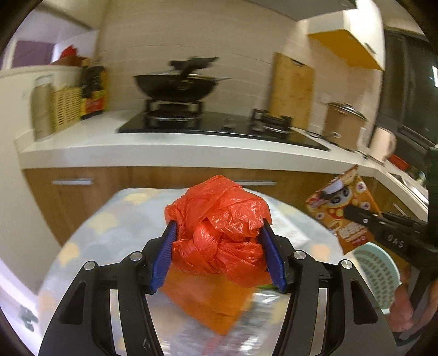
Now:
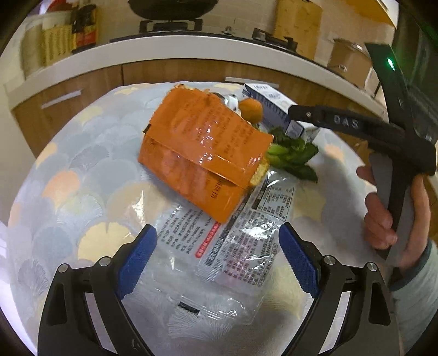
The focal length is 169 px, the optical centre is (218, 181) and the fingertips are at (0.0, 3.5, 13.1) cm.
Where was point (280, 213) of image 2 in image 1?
[260, 327]
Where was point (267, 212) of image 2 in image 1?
[253, 327]
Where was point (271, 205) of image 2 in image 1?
[257, 320]
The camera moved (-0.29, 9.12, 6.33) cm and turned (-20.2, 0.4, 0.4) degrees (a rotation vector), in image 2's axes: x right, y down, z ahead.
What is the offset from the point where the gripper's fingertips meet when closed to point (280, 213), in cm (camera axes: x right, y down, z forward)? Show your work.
Same point in image 1: (260, 327)
Lens distortion: too large to triangulate
Depth ≈ 14.2 cm
Right of the camera ≈ 5.5 cm
Down from the camera ≈ 2.9 cm
From the fingertips = (right, down, depth) - fingertips = (5.5, 2.9, 14.2) - (0.0, 3.5, 13.1) = (5.5, -0.6, 1.1) cm
Between the fingers? no
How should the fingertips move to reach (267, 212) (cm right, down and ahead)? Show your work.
Same point in image 1: (253, 327)
Lens distortion: too large to triangulate
Depth ≈ 13.9 cm
Right of the camera ≈ 4.1 cm
Down from the camera ≈ 2.7 cm
From the fingertips = (right, down, depth) - fingertips = (4.1, 2.7, 13.9) - (0.0, 3.5, 13.1) = (4.1, -0.8, 0.8) cm
Between the fingers? maybe
